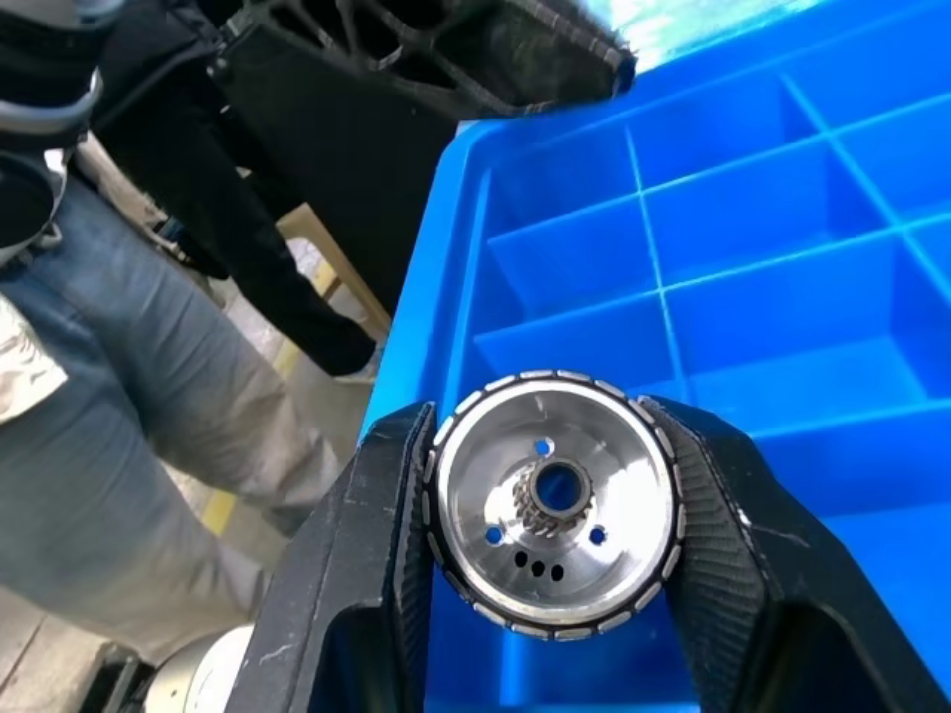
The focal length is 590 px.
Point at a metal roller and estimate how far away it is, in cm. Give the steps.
Position in the image: (553, 508)
Endpoints: (531, 371), (572, 637)
Span in the image = √((572 - 531)² + (637 - 371)²) = 269 px
Real span ≈ 3.8 cm
Depth = focal length × real span / span in the image = 590 × 3.8 / 269 = 8.3 cm
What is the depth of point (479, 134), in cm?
21.3
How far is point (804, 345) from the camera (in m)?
0.16
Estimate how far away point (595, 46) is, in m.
0.09
